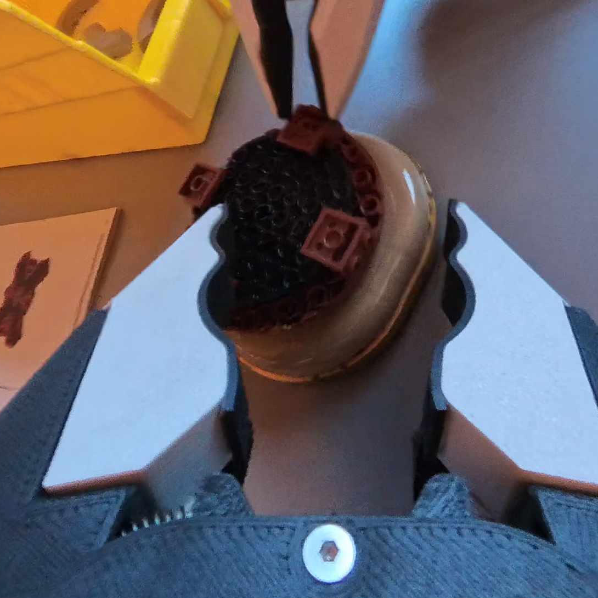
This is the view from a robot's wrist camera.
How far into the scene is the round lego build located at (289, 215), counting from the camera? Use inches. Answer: Roughly 5.6 in
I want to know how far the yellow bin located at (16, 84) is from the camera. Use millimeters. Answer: Roughly 199 mm
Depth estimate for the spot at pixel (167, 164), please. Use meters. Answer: Roughly 0.243 m
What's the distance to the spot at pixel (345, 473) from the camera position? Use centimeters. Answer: Roughly 15.0 cm
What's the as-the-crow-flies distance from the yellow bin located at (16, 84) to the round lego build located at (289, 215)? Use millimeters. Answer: Roughly 151 mm
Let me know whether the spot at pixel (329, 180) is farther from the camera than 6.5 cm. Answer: Yes
